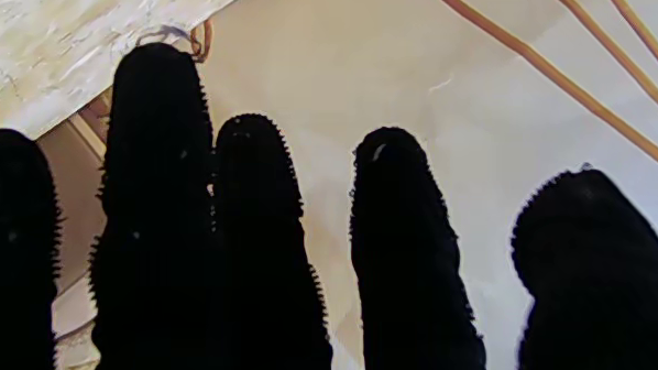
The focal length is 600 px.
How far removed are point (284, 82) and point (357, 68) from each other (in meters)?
0.056

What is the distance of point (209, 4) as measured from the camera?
38.6 centimetres

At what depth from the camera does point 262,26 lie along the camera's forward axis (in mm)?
417

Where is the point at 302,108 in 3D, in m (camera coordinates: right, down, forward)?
(-0.019, -0.054, 0.410)

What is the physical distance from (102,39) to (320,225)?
0.175 m

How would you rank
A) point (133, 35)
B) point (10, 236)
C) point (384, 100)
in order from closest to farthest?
point (10, 236) < point (133, 35) < point (384, 100)

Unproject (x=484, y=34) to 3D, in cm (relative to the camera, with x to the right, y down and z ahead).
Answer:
(12.3, -11.9, 46.5)

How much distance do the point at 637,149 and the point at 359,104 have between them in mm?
221

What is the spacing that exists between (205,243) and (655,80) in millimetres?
485

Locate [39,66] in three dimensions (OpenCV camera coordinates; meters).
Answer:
(-0.146, -0.060, 0.296)

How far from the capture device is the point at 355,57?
0.433 m

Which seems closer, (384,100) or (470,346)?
(470,346)

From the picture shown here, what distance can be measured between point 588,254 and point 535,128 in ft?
1.307

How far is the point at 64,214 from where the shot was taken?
1.208 feet

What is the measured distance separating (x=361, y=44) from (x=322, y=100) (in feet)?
0.185

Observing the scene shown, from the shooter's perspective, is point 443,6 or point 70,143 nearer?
point 70,143

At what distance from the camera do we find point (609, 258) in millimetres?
79

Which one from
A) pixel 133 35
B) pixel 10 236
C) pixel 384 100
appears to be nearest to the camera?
pixel 10 236

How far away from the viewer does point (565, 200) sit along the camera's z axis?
87 millimetres

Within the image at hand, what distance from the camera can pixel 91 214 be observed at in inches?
14.42

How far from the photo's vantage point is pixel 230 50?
0.406 metres

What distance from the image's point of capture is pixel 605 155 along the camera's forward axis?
45.9 centimetres

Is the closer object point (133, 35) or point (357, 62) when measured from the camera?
point (133, 35)
